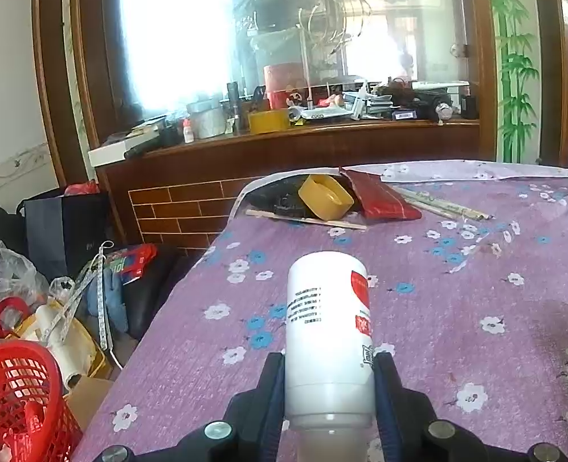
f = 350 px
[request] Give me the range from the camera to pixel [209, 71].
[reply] Depth: 106.5 centimetres.
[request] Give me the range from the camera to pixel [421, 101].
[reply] Depth: 79.1 centimetres.
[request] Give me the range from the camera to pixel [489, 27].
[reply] Depth: 66.0 centimetres.
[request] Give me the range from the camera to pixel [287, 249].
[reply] Depth: 42.7 centimetres.
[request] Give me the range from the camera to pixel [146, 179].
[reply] Depth: 105.3 centimetres.
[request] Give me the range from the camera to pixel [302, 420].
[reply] Depth: 9.3 centimetres.
